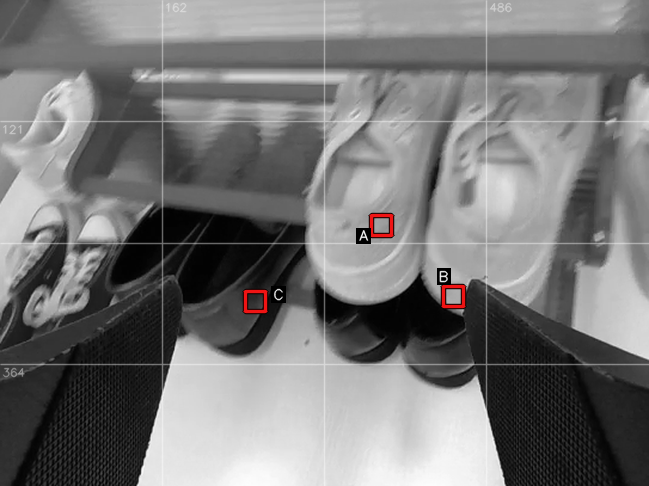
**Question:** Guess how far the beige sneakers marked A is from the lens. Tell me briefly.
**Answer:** Maybe 28.8 centimetres.

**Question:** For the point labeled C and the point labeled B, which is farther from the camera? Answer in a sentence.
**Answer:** The point labeled C sits farther back.

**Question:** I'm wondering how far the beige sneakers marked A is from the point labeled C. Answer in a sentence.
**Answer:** They're about 20.8 centimetres apart.

